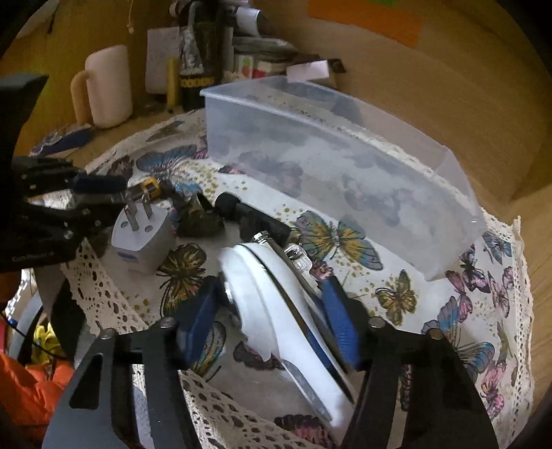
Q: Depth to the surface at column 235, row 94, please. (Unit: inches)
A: 7.4 inches
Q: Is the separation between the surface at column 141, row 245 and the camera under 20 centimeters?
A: yes
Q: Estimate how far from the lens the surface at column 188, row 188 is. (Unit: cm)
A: 17.9 centimeters
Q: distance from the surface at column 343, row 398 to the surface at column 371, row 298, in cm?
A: 8.6 centimeters
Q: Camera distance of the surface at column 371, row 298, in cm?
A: 13.3 centimeters
